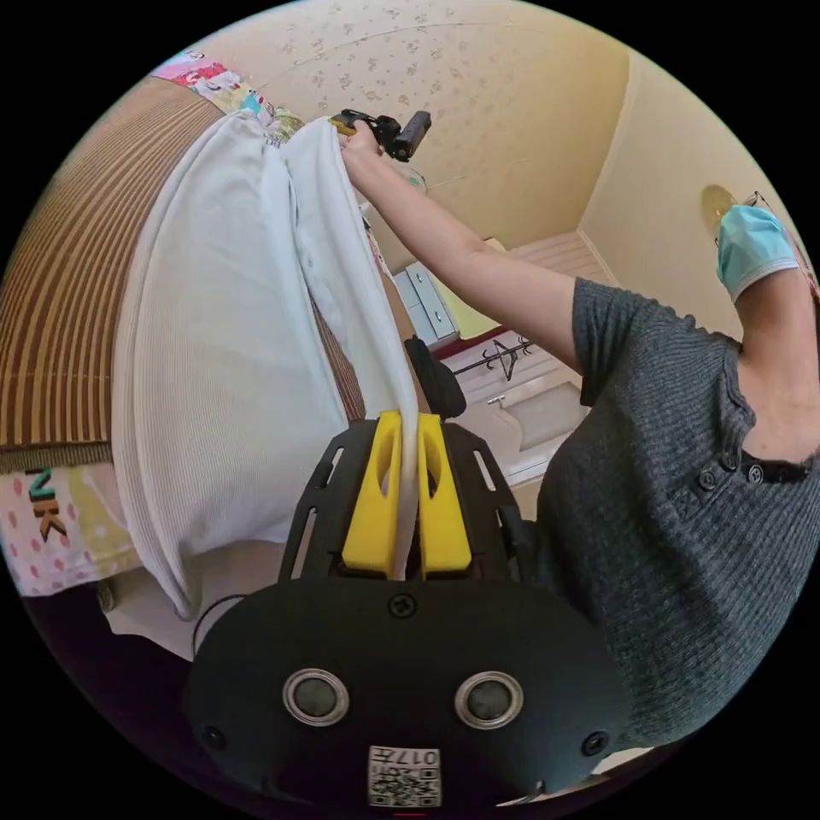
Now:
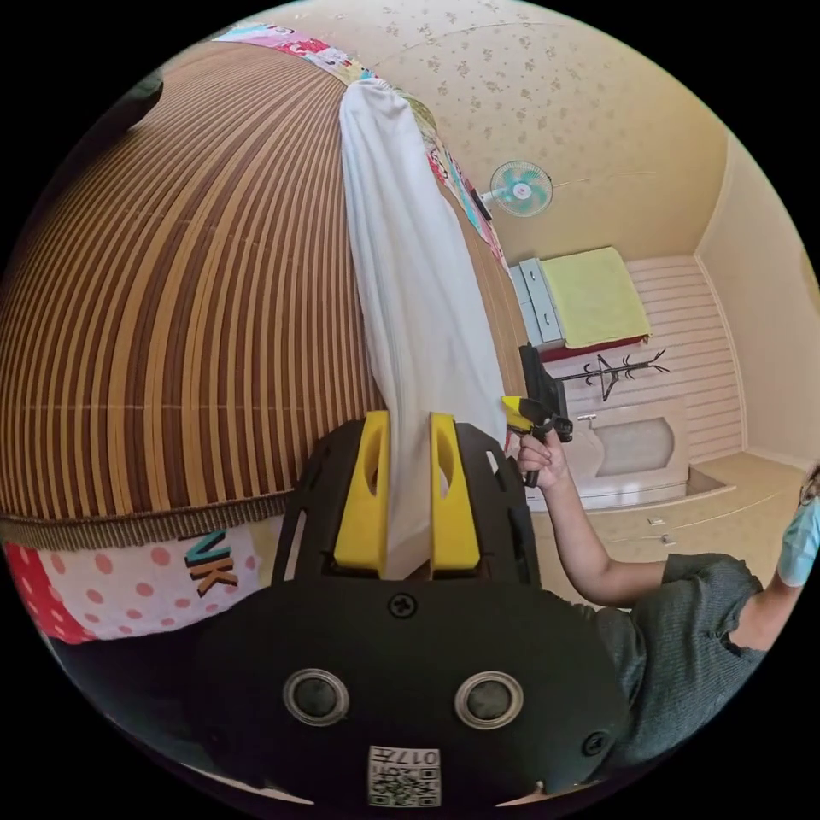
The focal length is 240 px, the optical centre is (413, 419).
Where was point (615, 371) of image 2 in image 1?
[512, 351]
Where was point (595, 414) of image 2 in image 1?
[504, 395]
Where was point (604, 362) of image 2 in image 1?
[500, 345]
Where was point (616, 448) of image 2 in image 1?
[531, 420]
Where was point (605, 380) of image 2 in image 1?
[505, 361]
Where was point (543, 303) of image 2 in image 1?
[433, 302]
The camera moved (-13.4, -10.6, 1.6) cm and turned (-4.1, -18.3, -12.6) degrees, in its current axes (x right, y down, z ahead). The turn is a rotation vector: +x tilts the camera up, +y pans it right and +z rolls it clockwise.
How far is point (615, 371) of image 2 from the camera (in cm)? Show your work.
Same point in image 1: (512, 351)
Lens distortion: too large to triangulate
Estimated depth: about 257.8 cm
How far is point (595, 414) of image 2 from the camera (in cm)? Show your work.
Same point in image 1: (504, 395)
Lens distortion: too large to triangulate
Estimated depth: about 284.7 cm
